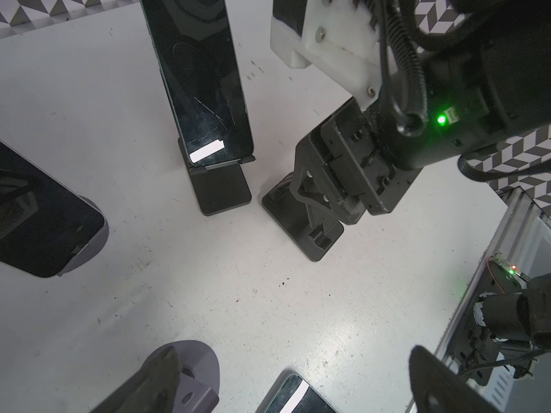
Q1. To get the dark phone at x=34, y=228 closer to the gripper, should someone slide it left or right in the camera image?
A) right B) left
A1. A

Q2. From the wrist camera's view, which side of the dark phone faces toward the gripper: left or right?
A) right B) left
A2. A

